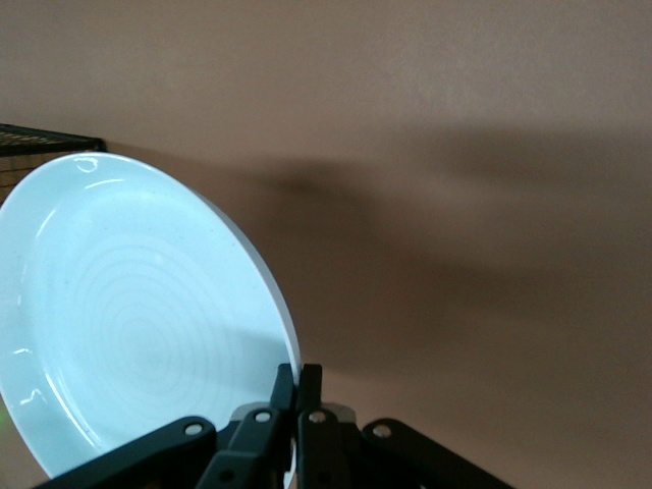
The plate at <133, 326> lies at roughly 0.196 m from the camera.
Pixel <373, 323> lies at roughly 0.343 m from the camera.
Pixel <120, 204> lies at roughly 0.178 m from the camera.
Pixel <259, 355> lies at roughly 0.171 m from the camera.
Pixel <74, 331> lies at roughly 0.209 m from the camera.
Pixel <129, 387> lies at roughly 0.206 m from the camera.
